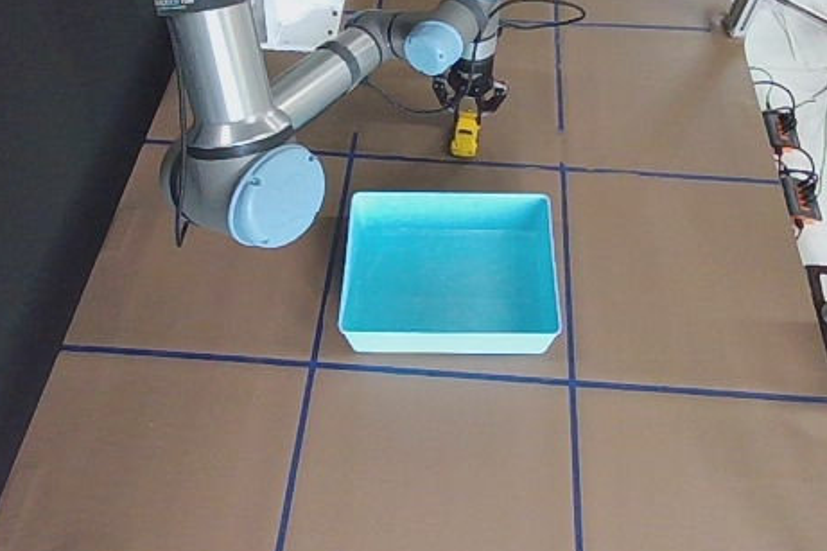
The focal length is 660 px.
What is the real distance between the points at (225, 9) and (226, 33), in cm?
2.3
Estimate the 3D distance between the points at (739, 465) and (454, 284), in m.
0.488
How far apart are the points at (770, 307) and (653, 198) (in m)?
0.261
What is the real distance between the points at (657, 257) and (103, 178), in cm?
106.2
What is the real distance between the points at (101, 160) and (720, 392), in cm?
119.4
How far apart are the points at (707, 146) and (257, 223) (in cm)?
91.6
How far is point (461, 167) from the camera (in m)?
1.237
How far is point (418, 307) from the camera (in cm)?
107.0
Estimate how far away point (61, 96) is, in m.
1.139
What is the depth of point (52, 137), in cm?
112.9
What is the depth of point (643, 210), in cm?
118.8
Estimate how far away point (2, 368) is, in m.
1.050
